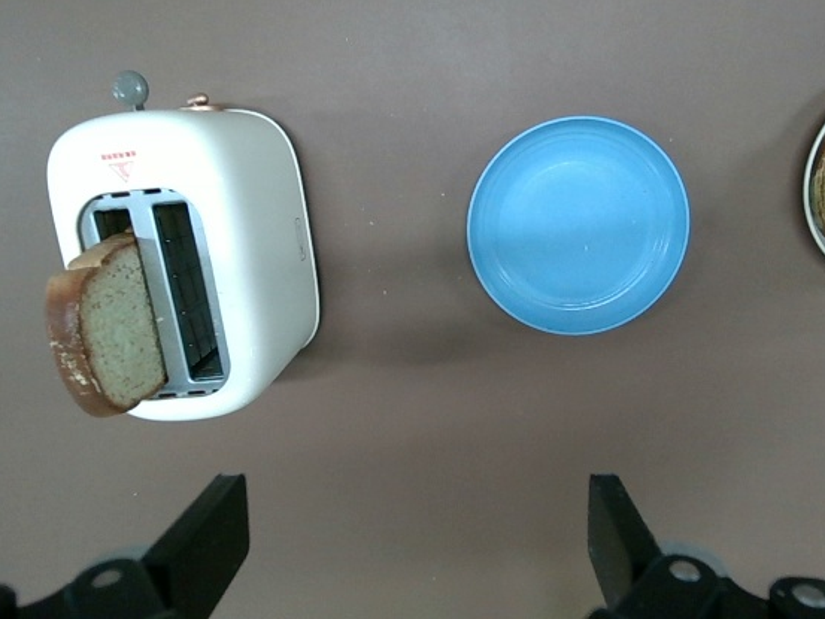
If x were measured leftward from the right edge, which of the white toaster and the image centre would have the higher x, the object or the centre?
the object
Would a sideways shift to the camera's left take the gripper toward or away from the white toaster?
toward
